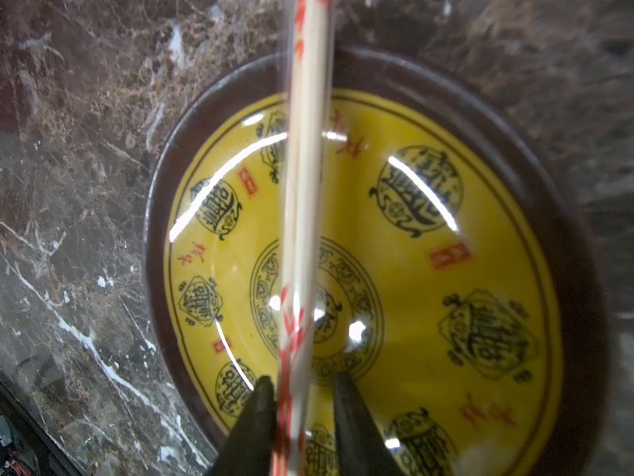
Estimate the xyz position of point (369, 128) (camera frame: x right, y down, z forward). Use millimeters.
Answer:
(15, -28, 75)

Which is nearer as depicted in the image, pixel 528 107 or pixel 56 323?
pixel 528 107

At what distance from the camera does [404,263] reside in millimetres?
81

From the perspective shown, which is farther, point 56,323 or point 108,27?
point 56,323

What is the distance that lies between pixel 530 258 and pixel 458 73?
47mm

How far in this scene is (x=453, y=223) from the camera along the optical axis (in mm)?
72

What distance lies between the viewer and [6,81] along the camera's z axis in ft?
0.604

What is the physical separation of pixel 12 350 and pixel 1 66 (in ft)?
0.951

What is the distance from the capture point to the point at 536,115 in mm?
67

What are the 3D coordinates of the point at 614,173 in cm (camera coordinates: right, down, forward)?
(6.7, -1.4, 6.3)

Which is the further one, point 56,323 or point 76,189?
point 56,323

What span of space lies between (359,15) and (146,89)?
104mm

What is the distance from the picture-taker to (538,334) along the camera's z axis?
0.064 meters

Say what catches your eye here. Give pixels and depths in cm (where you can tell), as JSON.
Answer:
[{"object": "plate", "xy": [419, 268], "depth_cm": 8.0}, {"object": "packaging", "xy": [290, 329], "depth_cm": 7.4}, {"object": "pale chopsticks", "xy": [308, 164]}]

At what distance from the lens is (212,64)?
0.104 meters

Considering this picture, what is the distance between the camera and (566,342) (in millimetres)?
61

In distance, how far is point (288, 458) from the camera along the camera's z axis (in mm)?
81

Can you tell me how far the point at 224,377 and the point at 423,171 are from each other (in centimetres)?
11.6
